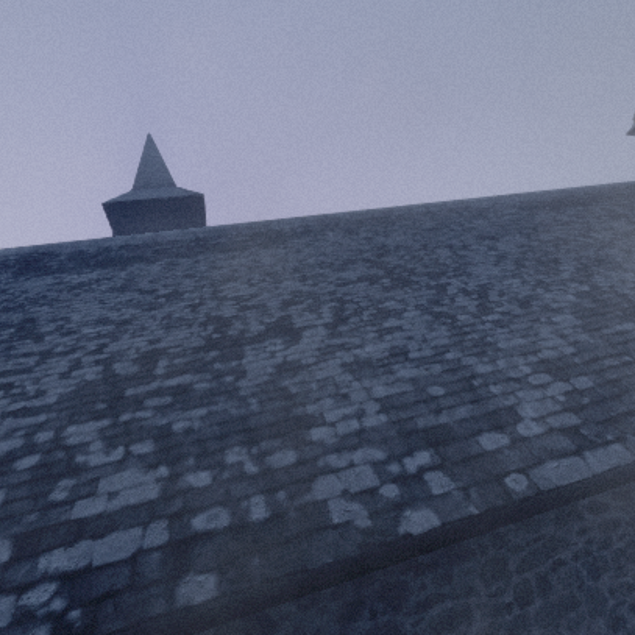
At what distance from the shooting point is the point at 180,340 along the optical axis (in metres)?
8.06

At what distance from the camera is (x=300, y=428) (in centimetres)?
618

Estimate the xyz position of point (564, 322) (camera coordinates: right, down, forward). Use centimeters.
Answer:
(405, 6, 795)

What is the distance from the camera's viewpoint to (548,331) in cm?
773

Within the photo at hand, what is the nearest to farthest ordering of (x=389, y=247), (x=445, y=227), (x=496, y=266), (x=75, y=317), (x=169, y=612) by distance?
(x=169, y=612), (x=75, y=317), (x=496, y=266), (x=389, y=247), (x=445, y=227)

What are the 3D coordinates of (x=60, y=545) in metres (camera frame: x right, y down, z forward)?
(-2.30, 2.01, 5.07)

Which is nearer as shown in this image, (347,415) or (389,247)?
(347,415)

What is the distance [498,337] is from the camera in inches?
301

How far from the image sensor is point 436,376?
689 centimetres

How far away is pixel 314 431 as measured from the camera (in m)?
6.13

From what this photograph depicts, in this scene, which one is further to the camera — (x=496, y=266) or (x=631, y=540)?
(x=496, y=266)

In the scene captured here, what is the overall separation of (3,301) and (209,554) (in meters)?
7.18

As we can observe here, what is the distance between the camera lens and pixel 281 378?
701 cm

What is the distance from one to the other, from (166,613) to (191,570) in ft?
1.23

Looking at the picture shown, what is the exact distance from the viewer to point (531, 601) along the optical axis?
5.12 metres

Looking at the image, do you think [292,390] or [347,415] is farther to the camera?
[292,390]

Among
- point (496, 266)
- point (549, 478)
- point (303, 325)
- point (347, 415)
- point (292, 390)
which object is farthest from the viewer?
point (496, 266)

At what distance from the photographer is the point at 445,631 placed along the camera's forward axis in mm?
4931

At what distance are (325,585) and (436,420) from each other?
2.29 m

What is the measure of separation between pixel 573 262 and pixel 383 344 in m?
5.07

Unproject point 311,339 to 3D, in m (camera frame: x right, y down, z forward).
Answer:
(-0.07, 0.30, 7.85)

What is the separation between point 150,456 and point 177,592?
5.43 feet

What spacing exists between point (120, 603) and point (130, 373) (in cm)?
334
